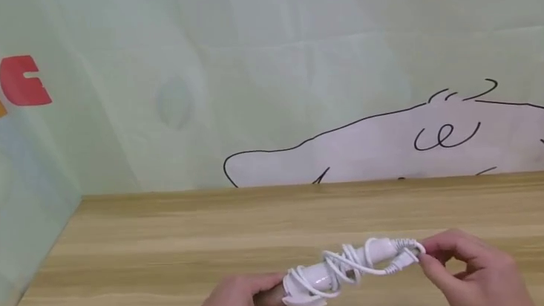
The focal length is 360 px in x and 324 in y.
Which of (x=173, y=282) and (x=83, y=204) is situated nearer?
(x=173, y=282)

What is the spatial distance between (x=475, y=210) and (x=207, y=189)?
0.484 meters

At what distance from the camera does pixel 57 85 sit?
1.889 ft

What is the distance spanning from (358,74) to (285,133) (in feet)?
0.551

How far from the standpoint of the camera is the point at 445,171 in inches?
28.32

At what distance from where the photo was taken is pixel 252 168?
71.1 centimetres

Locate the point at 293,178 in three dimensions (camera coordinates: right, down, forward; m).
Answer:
(0.041, 0.054, 0.728)

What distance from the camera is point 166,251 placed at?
2.005 feet

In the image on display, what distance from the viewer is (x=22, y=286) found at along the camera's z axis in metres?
0.562

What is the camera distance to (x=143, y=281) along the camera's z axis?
0.563 metres

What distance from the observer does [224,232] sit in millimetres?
641

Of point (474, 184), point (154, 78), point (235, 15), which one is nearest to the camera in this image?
point (235, 15)

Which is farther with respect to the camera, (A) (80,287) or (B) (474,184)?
(B) (474,184)

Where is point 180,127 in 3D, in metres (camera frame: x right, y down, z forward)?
(-0.165, -0.052, 0.639)

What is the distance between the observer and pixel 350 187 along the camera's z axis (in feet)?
2.408

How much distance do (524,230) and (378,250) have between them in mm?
331

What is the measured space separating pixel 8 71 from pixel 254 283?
20.23 inches

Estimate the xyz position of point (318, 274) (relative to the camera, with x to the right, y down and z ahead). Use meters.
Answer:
(0.051, 0.149, 0.420)

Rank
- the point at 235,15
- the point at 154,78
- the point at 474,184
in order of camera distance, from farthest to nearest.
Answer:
1. the point at 474,184
2. the point at 154,78
3. the point at 235,15

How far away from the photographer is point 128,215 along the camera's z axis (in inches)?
27.19

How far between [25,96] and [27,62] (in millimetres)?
64

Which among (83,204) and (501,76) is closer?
(501,76)

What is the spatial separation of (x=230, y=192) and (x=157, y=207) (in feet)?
0.482
